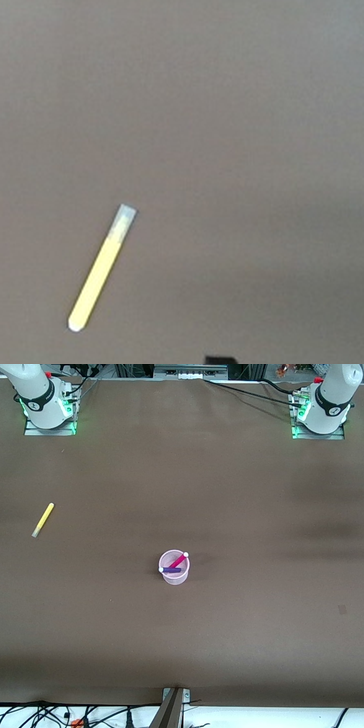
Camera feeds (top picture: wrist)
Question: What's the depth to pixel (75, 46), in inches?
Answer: I'd say 21.8 in.

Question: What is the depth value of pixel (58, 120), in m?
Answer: Pixel (58, 120) sits about 0.566 m away.

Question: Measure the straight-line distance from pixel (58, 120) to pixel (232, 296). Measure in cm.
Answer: Roughly 23.3 cm in a straight line.

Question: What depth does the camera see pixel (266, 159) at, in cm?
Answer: Maybe 59.8 cm.

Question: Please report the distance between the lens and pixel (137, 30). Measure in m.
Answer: About 0.559 m.

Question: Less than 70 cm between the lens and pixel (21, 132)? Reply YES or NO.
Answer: YES

